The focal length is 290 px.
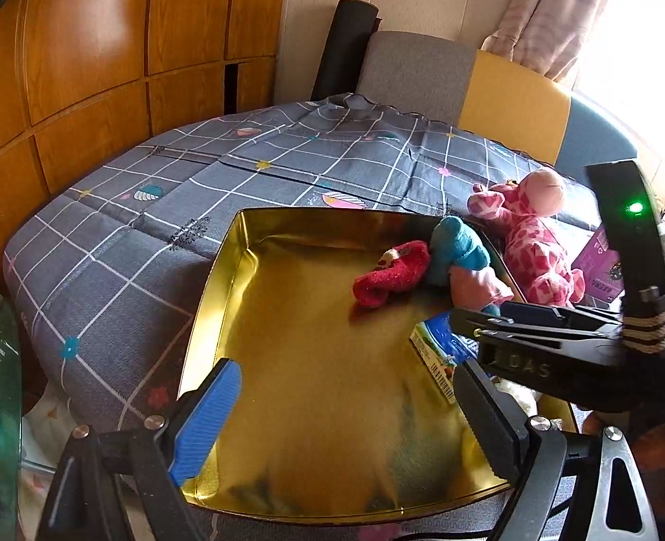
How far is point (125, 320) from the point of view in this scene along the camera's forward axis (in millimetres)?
231

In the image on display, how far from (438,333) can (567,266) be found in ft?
0.632

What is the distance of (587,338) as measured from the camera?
0.096 meters

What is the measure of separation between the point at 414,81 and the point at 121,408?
108.6 centimetres

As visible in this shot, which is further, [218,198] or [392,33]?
[392,33]

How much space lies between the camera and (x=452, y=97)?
0.787 m

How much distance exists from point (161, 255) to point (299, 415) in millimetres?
242

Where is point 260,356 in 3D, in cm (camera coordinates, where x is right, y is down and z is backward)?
(-6.0, 7.1, -22.8)

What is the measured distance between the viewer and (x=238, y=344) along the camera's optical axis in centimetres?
23.4

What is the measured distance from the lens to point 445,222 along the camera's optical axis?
272 millimetres

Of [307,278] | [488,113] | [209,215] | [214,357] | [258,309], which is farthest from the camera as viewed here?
[488,113]

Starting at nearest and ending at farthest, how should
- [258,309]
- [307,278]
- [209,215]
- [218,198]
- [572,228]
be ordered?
[258,309]
[307,278]
[209,215]
[218,198]
[572,228]

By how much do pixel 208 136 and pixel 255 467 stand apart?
66.0 centimetres

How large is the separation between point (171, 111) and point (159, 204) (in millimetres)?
618

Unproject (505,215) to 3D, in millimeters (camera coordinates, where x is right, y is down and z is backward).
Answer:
(227, -74, -330)

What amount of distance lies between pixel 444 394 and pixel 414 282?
106 mm

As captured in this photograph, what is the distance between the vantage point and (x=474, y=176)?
56.4 cm

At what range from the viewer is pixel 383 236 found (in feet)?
1.064

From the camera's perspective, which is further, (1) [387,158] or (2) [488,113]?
(2) [488,113]

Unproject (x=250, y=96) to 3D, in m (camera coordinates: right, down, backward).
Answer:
(-0.362, -0.755, -1.066)

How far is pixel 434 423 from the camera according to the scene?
7.61 inches

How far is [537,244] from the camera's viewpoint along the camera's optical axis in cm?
25.5

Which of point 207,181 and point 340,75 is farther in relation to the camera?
point 340,75
